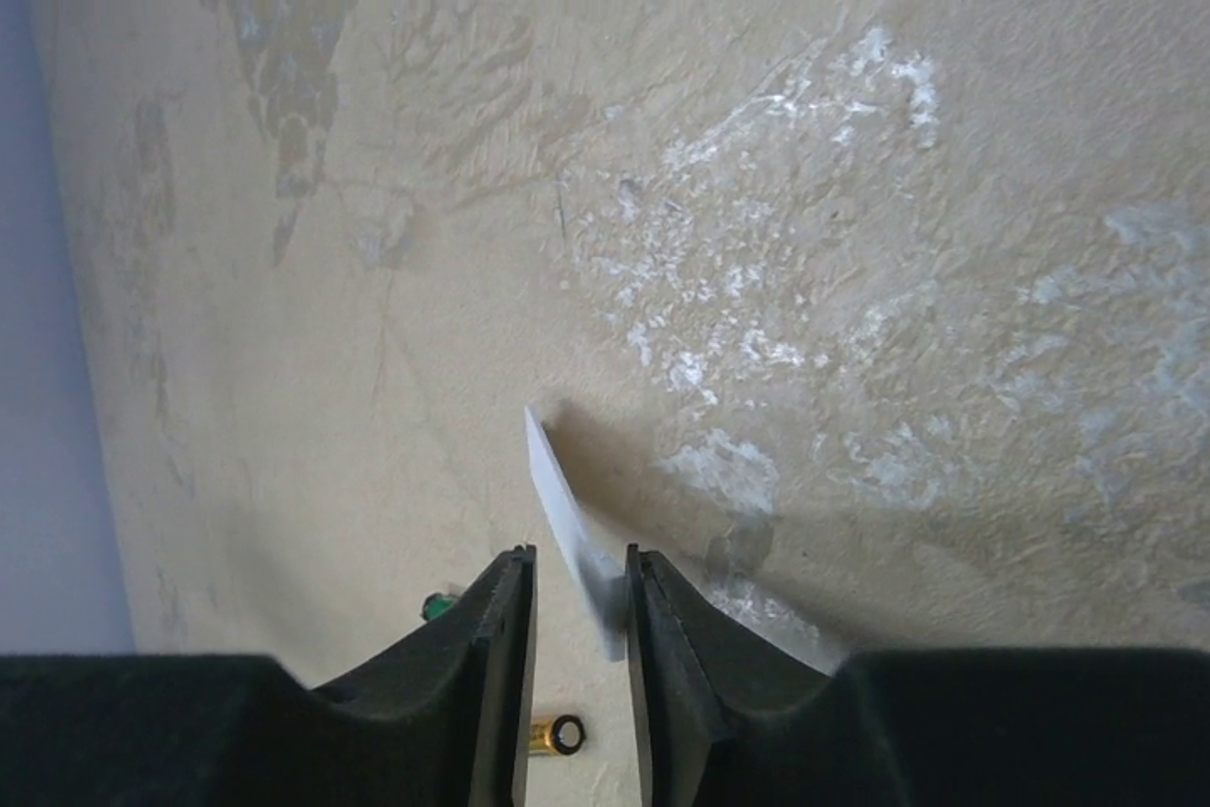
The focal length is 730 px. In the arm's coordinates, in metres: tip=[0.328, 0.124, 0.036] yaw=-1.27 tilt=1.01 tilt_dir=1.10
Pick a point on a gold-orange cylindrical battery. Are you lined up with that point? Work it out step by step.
Gold-orange cylindrical battery: at (555, 732)
Where the gripper would land if lowered vertically: (665, 517)
Error right in the image ≈ -0.031 m
Error up in the image ≈ -0.067 m
Image right, in the arm's axes = (cos(yaw), sin(yaw)) = (cos(-1.27), sin(-1.27)) = (0.296, -0.955)
Image up, in the arm's axes = (-sin(yaw), cos(yaw)) = (0.955, 0.296)
Move = error right × image right + error up × image up = -0.031 × (0.296, -0.955) + (-0.067) × (0.955, 0.296) = (-0.073, 0.010) m
New position = tip + move = (0.328, 0.124) + (-0.073, 0.010) = (0.255, 0.134) m
Length of the move = √((-0.073)² + 0.010²) = 0.074 m
Lined up (within 0.02 m)? 0.074 ≥ 0.02, so no
